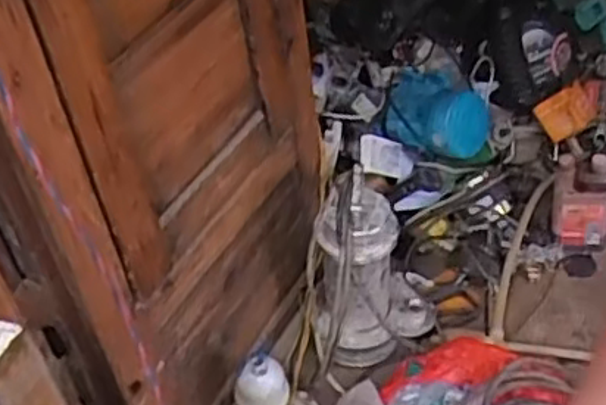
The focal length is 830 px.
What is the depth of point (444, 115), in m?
1.783
